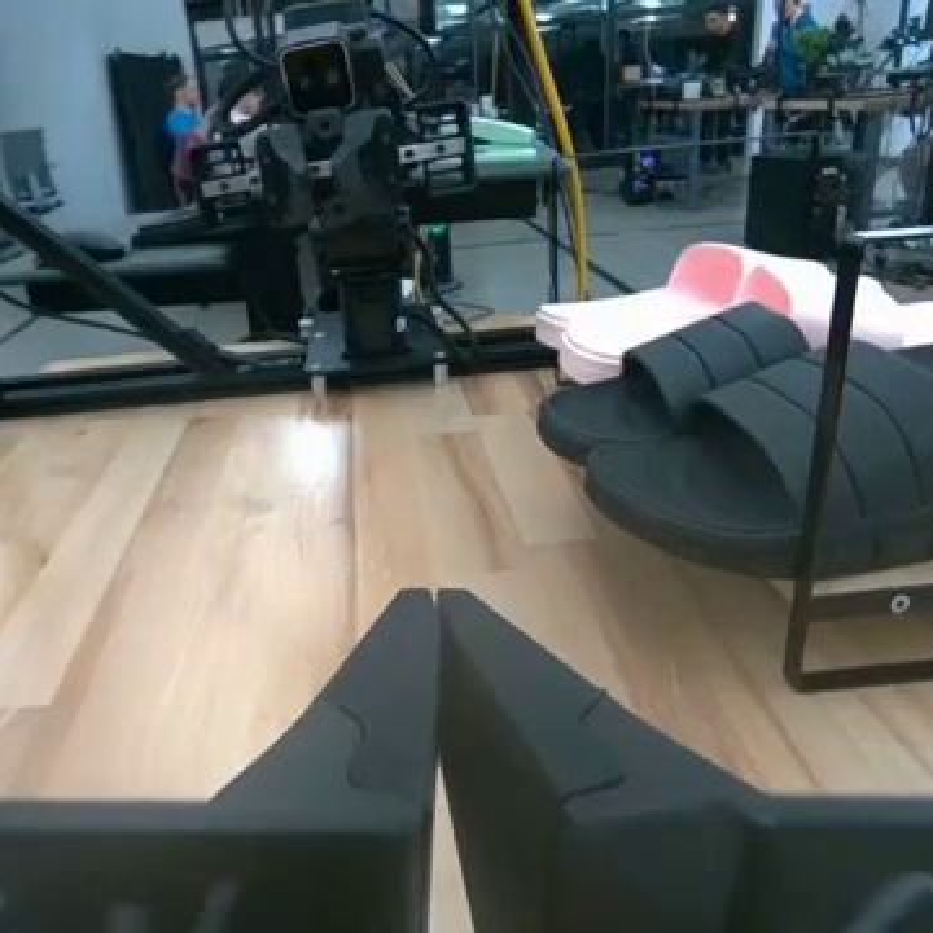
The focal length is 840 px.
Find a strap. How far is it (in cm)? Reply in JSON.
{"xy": [708, 353], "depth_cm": 42.2}
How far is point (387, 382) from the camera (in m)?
0.746
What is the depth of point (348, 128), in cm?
54.2
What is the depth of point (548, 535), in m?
0.473
